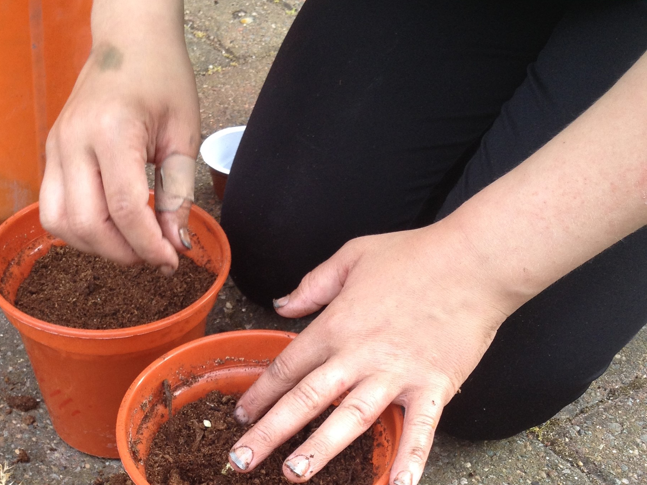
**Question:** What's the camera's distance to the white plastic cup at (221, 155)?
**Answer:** Approx. 80.5 cm

